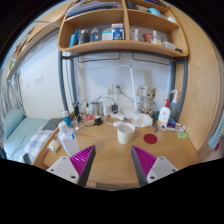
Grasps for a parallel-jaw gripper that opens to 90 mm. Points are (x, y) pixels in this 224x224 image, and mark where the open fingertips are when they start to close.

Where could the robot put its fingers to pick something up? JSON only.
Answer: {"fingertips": [[116, 135], [134, 135]]}

